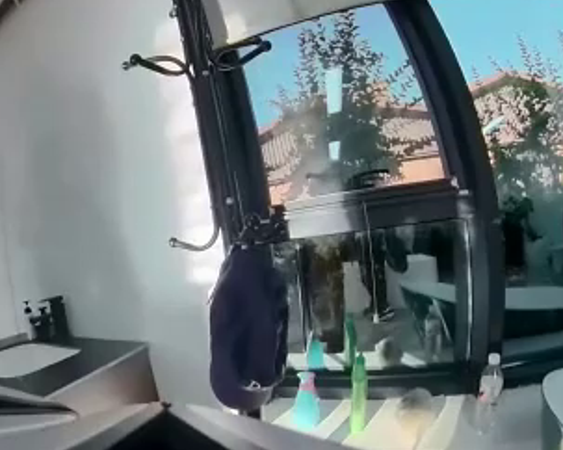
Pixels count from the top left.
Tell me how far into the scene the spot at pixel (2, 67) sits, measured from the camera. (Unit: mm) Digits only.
939

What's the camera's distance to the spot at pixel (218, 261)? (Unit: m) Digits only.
0.731

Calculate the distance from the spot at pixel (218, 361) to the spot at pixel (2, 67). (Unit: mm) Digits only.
1807

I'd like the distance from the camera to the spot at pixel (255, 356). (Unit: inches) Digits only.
14.2

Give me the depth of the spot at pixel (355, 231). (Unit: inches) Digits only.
38.8

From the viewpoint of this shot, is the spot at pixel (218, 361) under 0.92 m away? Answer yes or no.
Yes

